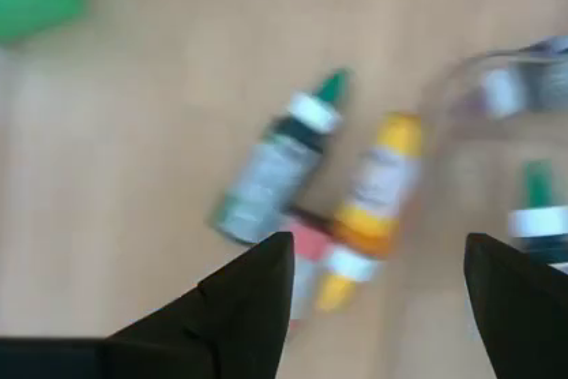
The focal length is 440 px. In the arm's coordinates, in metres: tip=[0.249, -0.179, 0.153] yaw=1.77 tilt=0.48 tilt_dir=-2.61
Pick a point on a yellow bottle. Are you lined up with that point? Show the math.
Yellow bottle: at (365, 218)
Spot straight below the gripper: (401, 235)
Offset right in the picture ~ -0.018 m
Offset up in the picture ~ 0.010 m
Picture right, in the arm's axes = (cos(yaw), sin(yaw)) = (cos(1.77), sin(1.77)) = (-0.198, 0.980)
Picture up, in the arm's axes = (-sin(yaw), cos(yaw)) = (-0.980, -0.198)
Move = offset right * picture right + offset up * picture up = -0.018 * (-0.198, 0.980) + 0.010 * (-0.980, -0.198) = (-0.006, -0.020) m
Goal = tip + move = (0.249, -0.179) + (-0.006, -0.020) = (0.243, -0.199) m
Distance to move = sqrt((-0.006)**2 + (-0.020)**2) = 0.021 m
Lined up (within 0.02 m)? 0.021 >= 0.02, so no
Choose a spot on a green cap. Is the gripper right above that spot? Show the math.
Green cap: at (331, 90)
Spot straight below the gripper: (401, 235)
Offset right in the picture ~ -0.039 m
Offset up in the picture ~ 0.086 m
Picture right, in the arm's axes = (cos(yaw), sin(yaw)) = (cos(1.77), sin(1.77)) = (-0.198, 0.980)
Picture up, in the arm's axes = (-sin(yaw), cos(yaw)) = (-0.980, -0.198)
Move = offset right * picture right + offset up * picture up = -0.039 * (-0.198, 0.980) + 0.086 * (-0.980, -0.198) = (-0.077, -0.055) m
Goal = tip + move = (0.249, -0.179) + (-0.077, -0.055) = (0.172, -0.234) m
Distance to move = sqrt((-0.077)**2 + (-0.055)**2) = 0.095 m
Lined up (within 0.02 m)? 0.095 >= 0.02, so no
